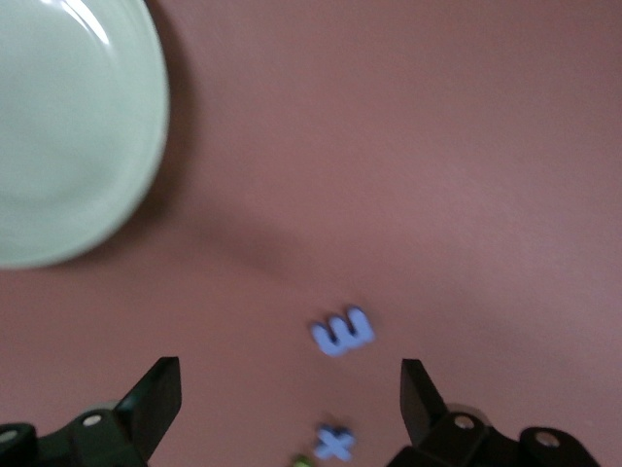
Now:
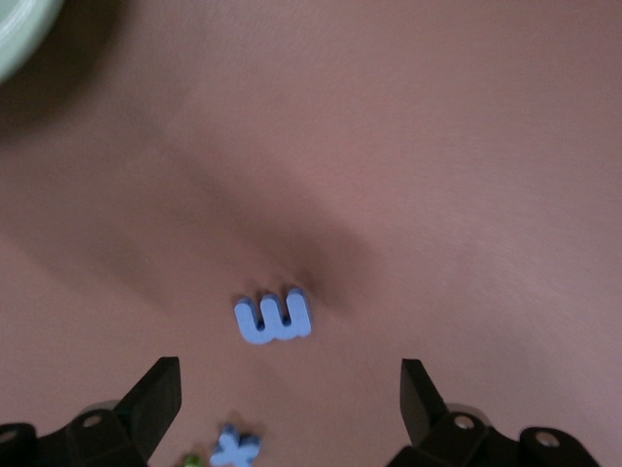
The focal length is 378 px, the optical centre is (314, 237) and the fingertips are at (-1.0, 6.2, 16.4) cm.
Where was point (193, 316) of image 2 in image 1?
[281, 345]
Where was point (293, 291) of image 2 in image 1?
[352, 309]
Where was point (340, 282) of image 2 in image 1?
[386, 295]
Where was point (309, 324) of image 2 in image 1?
[372, 332]
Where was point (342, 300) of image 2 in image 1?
[391, 309]
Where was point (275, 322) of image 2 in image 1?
[345, 335]
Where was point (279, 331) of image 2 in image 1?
[350, 341]
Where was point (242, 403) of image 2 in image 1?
[330, 404]
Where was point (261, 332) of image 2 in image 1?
[337, 345]
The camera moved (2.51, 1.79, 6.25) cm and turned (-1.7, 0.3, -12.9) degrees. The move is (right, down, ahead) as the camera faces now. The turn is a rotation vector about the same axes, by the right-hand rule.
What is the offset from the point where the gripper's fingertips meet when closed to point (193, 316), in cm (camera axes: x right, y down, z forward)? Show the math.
In image 1: (281, 345)
Lens distortion: small
Corrected for the turn = (281, 345) rotated by (1.7, -0.3, 12.9) degrees = (257, 323)
Parallax in x = 257 - 193 = 64 px
Pixels from centre = 257 - 314 = -57 px
Depth = (focal length * move right - pixels from centre * move ahead) / parallax = (378 * 2.51 - (-57) * 6.25) / 64 = (948.78 - (-356.25)) / 64 = 1305.03 / 64 = 20.4 cm
Right of the camera = (x - centre x) * depth / focal length = (193 - 314) * 20.4 / 378 = -6.5 cm
Down from the camera = (y - centre y) * depth / focal length = (316 - 237) * 20.4 / 378 = 4.3 cm
Offset = (right, down, depth) - fingertips = (-6.5, 4.3, 20.4) - (-1.0, 6.2, 16.4) = (-5.5, -1.9, 4.0) cm
Would closing now pinch that exact spot? no
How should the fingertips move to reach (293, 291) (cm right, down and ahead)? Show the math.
In image 1: (352, 309)
Lens distortion: small
Corrected for the turn = (352, 309) rotated by (1.7, -0.3, 12.9) degrees = (334, 304)
Parallax in x = 334 - 293 = 41 px
Pixels from centre = 334 - 314 = 20 px
Depth = (focal length * move right - pixels from centre * move ahead) / parallax = (378 * 2.51 - 20 * 6.25) / 41 = (948.78 - 125) / 41 = 823.78 / 41 = 20.1 cm
Right of the camera = (x - centre x) * depth / focal length = (293 - 314) * 20.1 / 378 = -1.1 cm
Down from the camera = (y - centre y) * depth / focal length = (291 - 237) * 20.1 / 378 = 2.9 cm
Offset = (right, down, depth) - fingertips = (-1.1, 2.9, 20.1) - (-1.0, 6.2, 16.4) = (-0.1, -3.3, 3.7) cm
Would closing now pinch that exact spot? no
